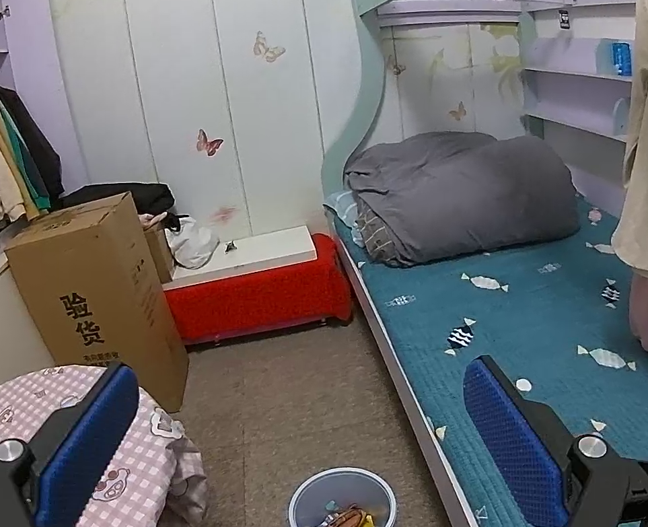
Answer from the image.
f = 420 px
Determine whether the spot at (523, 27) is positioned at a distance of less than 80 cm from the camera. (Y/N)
N.
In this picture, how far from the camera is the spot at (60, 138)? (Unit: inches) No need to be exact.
63 in.
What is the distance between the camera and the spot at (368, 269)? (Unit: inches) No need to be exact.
59 in.
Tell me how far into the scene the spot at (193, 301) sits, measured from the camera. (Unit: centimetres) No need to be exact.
173 cm.
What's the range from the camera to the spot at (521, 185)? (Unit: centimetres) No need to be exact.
139 cm.
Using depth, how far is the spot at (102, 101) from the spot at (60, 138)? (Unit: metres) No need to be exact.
0.27 m.
